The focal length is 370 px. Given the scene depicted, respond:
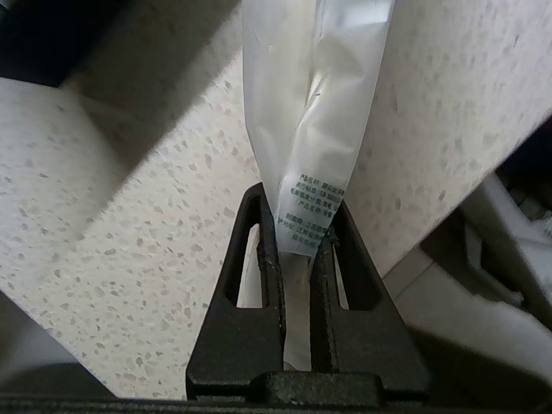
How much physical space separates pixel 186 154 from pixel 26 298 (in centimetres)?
10.6

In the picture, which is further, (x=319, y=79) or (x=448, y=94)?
(x=448, y=94)

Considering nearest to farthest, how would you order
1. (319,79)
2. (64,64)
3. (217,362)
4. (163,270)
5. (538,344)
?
(217,362)
(319,79)
(64,64)
(163,270)
(538,344)

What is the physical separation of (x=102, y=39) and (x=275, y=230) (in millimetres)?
118

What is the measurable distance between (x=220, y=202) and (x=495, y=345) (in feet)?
3.771

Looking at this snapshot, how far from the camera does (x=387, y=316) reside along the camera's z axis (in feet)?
0.266

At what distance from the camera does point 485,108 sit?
5.86 inches

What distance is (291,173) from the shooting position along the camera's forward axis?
3.91 inches

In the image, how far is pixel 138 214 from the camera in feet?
0.540

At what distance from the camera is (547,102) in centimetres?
14.7

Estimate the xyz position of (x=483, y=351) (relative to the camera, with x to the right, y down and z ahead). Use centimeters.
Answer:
(57.2, 40.0, 105.0)

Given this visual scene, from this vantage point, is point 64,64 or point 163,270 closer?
point 64,64

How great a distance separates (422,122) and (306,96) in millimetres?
71

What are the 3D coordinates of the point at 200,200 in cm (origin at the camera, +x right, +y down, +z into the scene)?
(-3.3, -0.3, 16.2)

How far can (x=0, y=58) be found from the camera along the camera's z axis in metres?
0.116

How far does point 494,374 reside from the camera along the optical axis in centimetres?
105.9

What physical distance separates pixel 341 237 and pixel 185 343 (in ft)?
0.338

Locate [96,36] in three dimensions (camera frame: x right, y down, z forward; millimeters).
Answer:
(-72, -69, 149)

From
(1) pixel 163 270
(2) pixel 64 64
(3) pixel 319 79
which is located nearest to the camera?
(3) pixel 319 79

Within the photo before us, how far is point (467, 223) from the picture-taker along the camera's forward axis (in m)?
0.769

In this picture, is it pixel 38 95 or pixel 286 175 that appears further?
pixel 38 95

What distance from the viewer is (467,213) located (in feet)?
2.476

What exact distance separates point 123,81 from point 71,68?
20mm
